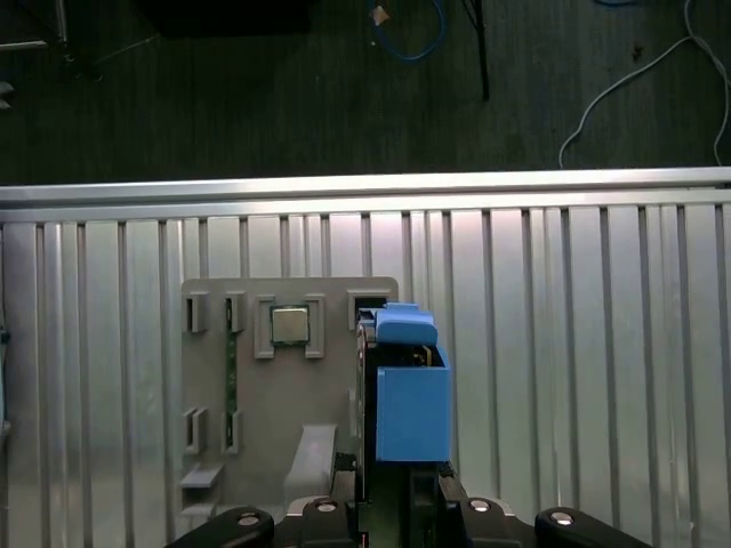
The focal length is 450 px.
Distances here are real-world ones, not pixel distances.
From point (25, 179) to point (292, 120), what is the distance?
75.0cm

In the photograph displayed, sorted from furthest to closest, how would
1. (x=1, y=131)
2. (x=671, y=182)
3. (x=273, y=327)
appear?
(x=1, y=131) > (x=671, y=182) > (x=273, y=327)

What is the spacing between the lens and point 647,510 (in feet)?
1.451

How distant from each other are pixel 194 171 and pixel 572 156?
41.62 inches

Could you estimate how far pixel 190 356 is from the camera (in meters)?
0.425

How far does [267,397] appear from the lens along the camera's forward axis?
0.427 metres

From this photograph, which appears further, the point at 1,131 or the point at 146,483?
the point at 1,131

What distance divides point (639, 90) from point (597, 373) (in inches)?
46.96

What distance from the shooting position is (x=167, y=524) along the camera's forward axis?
0.430 metres

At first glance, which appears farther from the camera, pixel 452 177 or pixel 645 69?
pixel 645 69

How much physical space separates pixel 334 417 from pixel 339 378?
0.038m

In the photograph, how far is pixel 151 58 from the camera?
1.241 metres

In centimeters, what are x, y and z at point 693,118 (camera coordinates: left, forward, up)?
(-94.8, 129.0, 46.6)

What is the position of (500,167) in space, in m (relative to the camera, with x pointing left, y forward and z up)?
(-0.378, 1.261, 0.313)

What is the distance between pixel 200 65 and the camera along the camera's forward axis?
4.084 feet

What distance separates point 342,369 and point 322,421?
0.053 m

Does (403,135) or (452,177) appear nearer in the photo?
(452,177)

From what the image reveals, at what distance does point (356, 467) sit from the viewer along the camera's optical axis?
13.3 cm

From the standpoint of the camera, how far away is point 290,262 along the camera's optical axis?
1.435 ft

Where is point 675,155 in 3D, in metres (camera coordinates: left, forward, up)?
(-0.891, 1.283, 0.355)

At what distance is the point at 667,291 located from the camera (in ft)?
1.467

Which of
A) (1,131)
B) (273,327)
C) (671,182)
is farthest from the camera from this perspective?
(1,131)

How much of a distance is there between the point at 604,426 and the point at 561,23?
125.8cm
